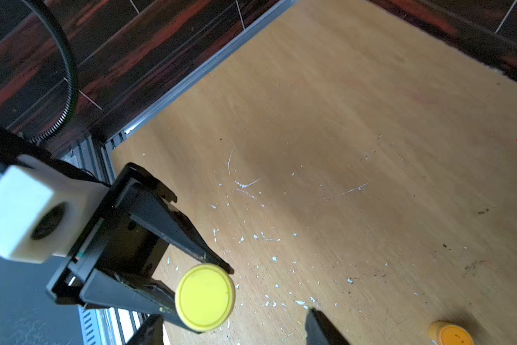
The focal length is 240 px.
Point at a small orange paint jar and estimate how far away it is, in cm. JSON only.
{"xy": [450, 338], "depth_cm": 27.5}
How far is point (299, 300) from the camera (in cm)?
37.2
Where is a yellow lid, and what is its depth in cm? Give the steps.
Location: (204, 293)
Opposite edges: (183, 276), (226, 318)
Apparent size = √((226 - 183)² + (318 - 276)²) = 60 px
Physical size ≈ 3.2 cm
Distance = focal length · physical size / apparent size = 240 · 3.2 / 60 = 12.8 cm
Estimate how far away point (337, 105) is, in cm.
46.0
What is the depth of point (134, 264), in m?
0.187
